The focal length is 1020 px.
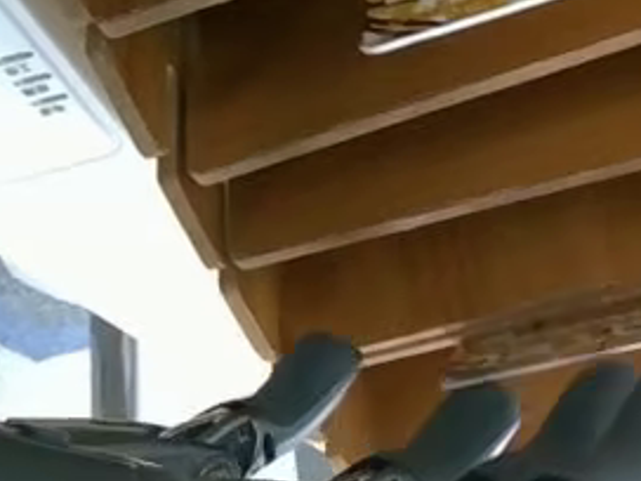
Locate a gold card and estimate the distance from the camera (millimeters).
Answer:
[595, 328], 179 millimeters

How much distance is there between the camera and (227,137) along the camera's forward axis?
0.17 m

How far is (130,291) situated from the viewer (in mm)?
372

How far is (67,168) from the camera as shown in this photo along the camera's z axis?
0.28 metres

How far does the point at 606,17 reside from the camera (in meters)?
0.15

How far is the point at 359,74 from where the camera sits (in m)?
0.16

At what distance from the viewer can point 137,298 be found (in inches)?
14.92

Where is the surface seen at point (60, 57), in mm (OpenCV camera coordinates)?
(-58, -42, 244)

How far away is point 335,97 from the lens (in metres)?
0.16

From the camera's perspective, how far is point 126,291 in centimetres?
37.2

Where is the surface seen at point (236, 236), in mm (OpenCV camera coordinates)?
(-14, -1, 181)
